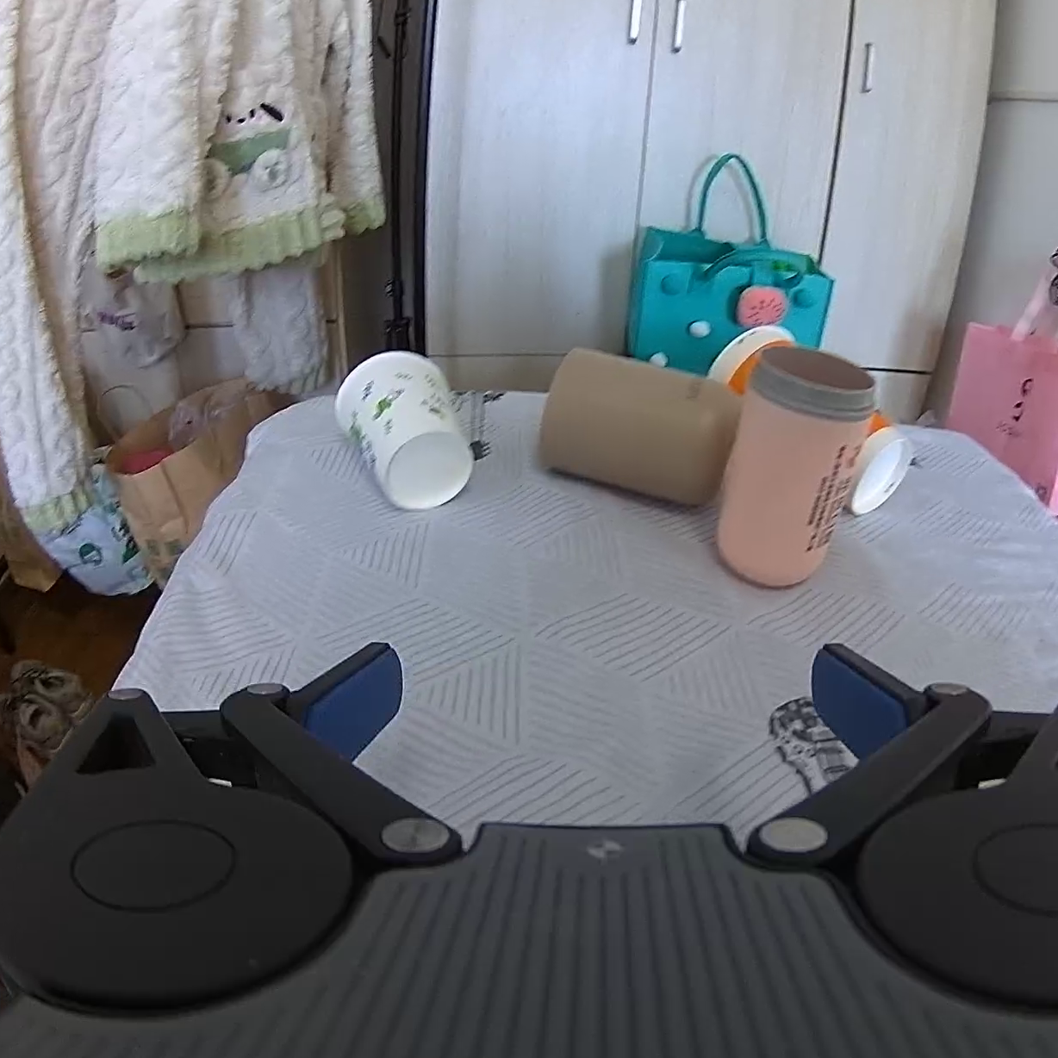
Query: how wide the white printed cup at (407,432) is, in inches? Digits only.
Result: 2.4
Query: How far back from the lens is the white printed cup at (407,432), in inches? Digits only.
Result: 13.2
